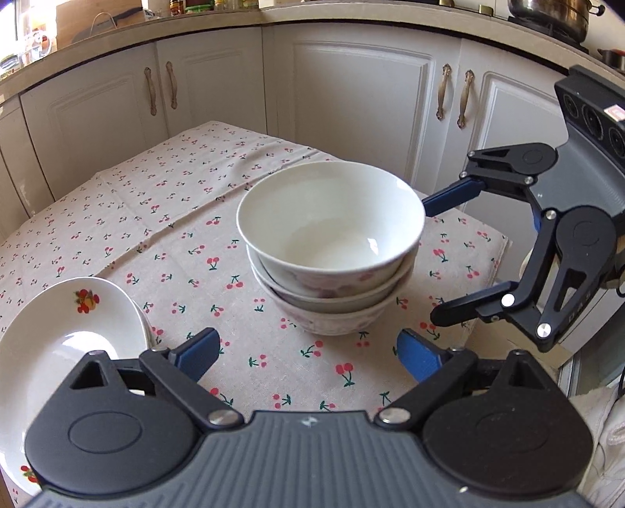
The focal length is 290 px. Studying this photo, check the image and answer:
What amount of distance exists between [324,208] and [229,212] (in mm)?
145

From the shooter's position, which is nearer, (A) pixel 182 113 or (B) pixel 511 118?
(B) pixel 511 118

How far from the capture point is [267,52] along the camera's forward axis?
0.774m

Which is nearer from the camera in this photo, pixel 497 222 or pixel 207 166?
pixel 207 166

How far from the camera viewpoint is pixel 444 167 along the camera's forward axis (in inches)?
25.39

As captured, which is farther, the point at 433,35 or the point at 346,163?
the point at 433,35

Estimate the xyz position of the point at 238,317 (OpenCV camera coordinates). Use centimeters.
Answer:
(-5.5, 4.2, 21.8)

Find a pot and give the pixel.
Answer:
(547, 12)

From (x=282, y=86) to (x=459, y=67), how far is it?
57.5 cm

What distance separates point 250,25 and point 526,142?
84.3cm

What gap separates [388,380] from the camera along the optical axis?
180mm

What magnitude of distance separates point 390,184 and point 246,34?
869mm

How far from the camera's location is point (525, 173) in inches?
6.16

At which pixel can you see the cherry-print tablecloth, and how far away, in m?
[156,203], 0.338 m

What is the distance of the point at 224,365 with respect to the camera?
19.0cm

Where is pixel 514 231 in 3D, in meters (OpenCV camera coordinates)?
(0.511, -0.078, 0.593)

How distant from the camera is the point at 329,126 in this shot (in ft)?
2.681

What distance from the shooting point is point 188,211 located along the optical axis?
0.319 metres

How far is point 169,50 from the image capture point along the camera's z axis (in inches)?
21.69
